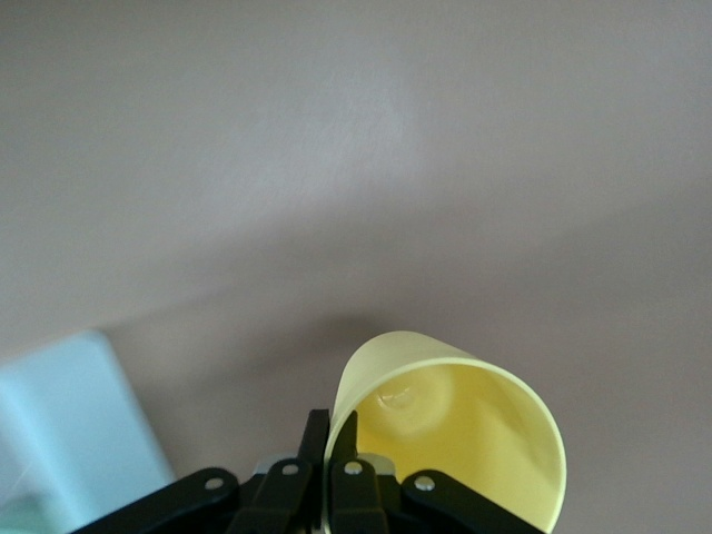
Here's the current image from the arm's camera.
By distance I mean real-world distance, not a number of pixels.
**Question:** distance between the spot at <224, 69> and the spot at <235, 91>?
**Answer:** roughly 1.5 cm

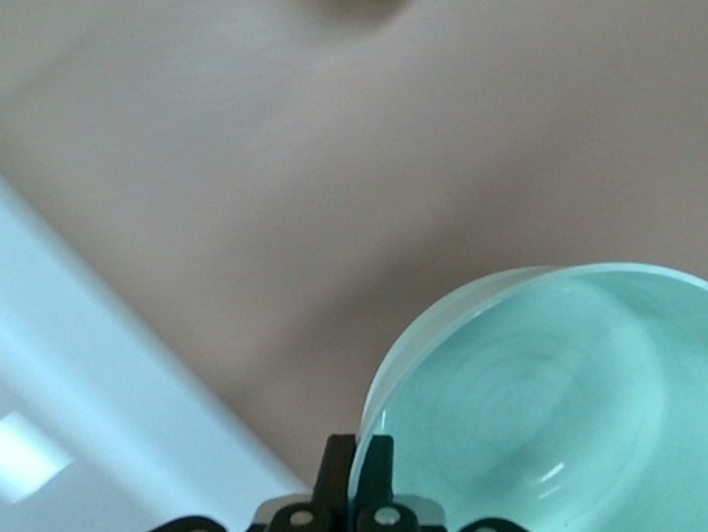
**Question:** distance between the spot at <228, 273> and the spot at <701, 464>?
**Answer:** roughly 25.3 cm

